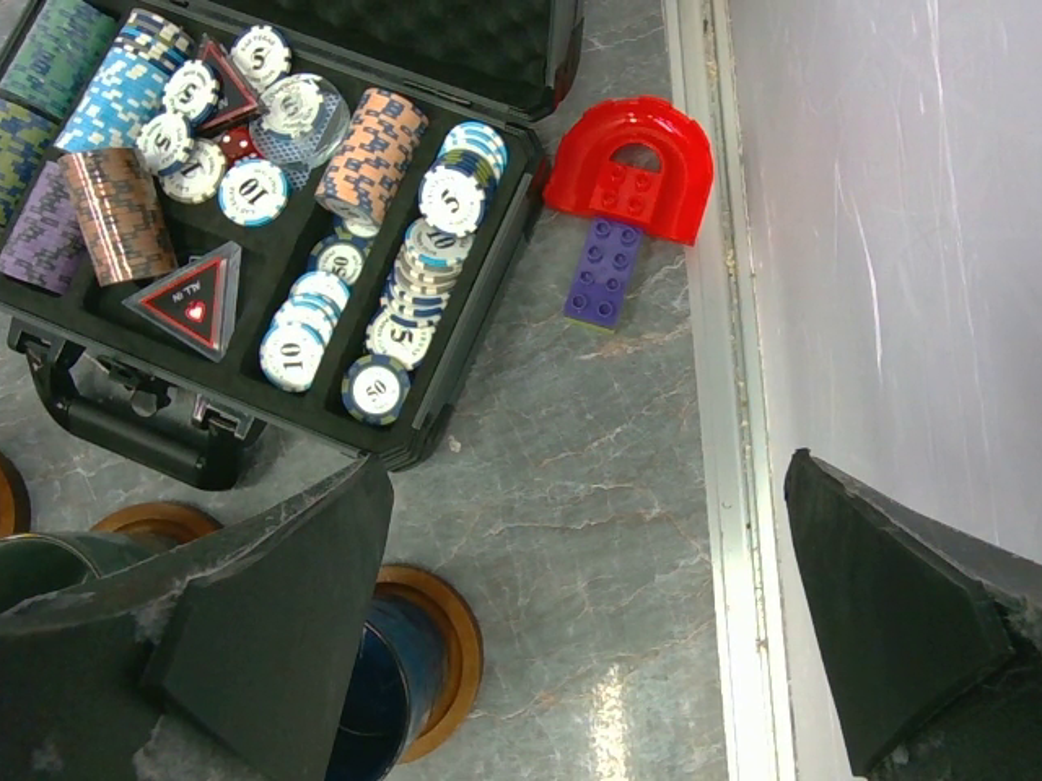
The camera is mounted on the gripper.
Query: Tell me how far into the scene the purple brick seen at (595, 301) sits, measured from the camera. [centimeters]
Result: Close to 41.9 centimeters.
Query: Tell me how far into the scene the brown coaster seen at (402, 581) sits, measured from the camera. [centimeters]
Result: Close to 40.6 centimeters.
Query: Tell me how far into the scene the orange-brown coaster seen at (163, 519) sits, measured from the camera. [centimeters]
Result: Close to 41.6 centimeters.
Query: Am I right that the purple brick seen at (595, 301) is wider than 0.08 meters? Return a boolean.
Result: False
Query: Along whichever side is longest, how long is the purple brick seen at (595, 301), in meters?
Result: Around 0.064 meters, longest side.
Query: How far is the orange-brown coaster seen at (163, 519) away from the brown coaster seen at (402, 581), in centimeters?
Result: About 15.0 centimeters.
